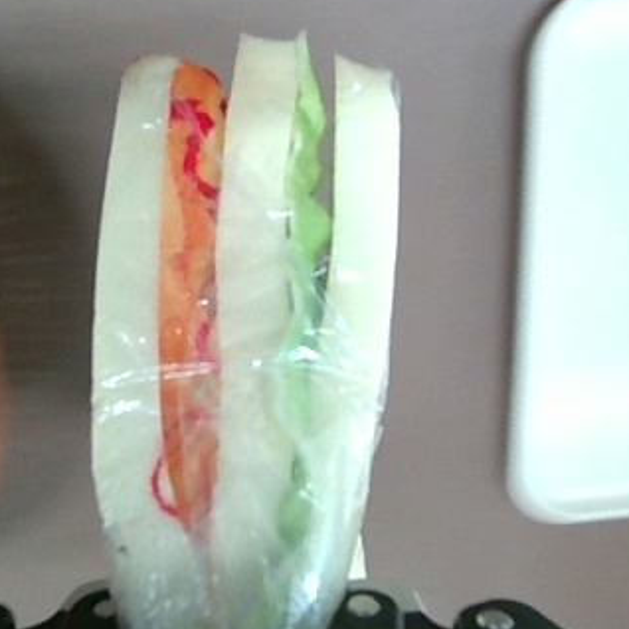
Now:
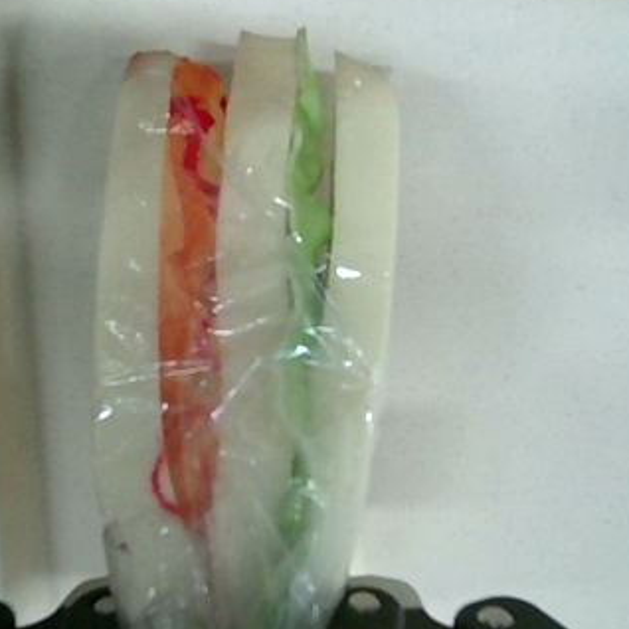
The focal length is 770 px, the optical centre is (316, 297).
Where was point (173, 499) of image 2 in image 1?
moved
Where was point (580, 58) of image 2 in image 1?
out of view
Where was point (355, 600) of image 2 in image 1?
on the gripper
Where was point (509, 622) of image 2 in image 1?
on the gripper
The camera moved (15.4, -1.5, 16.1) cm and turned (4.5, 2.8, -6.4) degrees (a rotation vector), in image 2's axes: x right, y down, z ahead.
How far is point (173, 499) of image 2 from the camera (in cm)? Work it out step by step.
Same point in image 1: it moved, so can't triangulate
Depth by eye ~ 10.5 cm
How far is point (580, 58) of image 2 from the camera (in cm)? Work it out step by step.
Same point in image 1: out of view, so can't triangulate
Depth by eye ~ 16.7 cm
